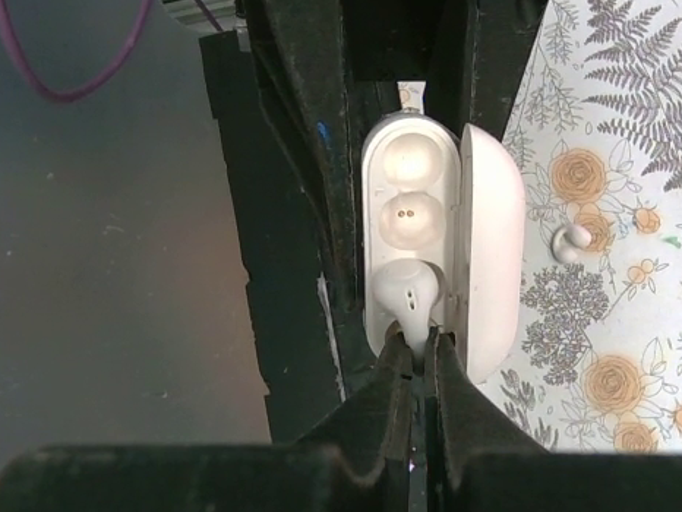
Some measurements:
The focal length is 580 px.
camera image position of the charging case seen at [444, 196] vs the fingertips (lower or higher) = higher
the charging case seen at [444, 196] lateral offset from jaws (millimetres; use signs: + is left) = -6
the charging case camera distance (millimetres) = 142
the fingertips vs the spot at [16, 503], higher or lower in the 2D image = higher
